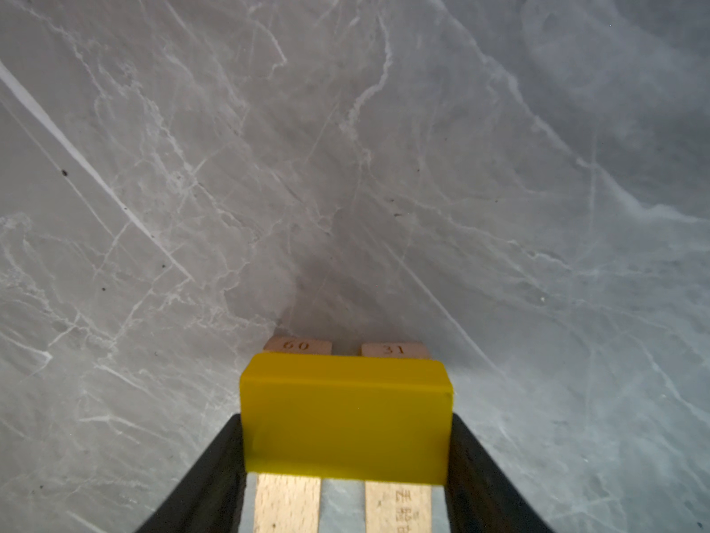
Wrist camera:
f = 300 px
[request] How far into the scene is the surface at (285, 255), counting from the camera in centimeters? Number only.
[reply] 11.8
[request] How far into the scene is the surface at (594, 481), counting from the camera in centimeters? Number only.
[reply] 12.8
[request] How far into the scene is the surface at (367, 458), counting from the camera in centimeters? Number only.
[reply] 8.9
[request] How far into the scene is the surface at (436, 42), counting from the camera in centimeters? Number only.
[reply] 11.0
